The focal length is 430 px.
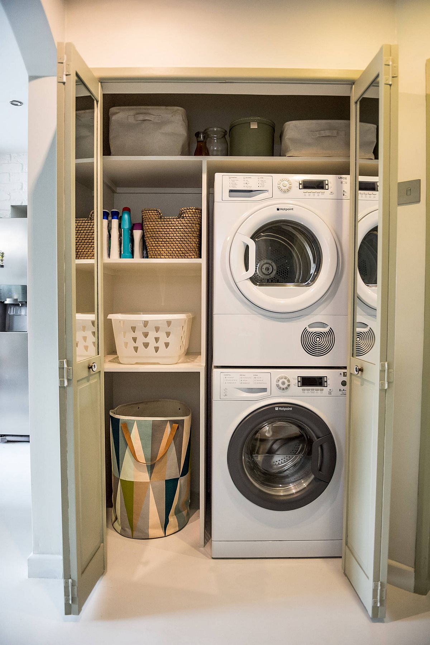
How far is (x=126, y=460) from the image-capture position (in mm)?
2115

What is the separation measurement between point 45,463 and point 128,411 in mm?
643

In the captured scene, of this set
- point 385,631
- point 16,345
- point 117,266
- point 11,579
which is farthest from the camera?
point 16,345

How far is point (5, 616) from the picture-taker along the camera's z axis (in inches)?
63.1

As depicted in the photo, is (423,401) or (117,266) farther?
(117,266)

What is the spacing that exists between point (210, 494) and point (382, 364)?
156cm

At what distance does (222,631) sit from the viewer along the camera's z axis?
5.04 feet

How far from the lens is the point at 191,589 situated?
5.77ft

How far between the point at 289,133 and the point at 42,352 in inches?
59.9

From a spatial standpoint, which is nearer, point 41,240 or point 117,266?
point 41,240

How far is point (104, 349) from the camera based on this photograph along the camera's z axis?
2.42m

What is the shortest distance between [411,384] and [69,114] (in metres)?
1.66

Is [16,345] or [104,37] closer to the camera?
[104,37]

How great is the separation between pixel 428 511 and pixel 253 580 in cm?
78

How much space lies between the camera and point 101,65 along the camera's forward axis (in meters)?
1.87

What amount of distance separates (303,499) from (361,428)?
0.45 meters

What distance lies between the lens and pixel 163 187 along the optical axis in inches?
100

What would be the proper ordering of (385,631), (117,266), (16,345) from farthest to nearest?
(16,345) > (117,266) > (385,631)

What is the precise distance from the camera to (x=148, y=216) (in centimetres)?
214

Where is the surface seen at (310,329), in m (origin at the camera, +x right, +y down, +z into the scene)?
(0.43, 0.03, 1.93)

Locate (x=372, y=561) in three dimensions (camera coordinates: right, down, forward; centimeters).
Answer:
(57, 86, 154)

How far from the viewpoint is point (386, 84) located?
1494mm

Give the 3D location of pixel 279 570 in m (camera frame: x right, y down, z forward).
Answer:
(0.29, 1.10, 1.89)
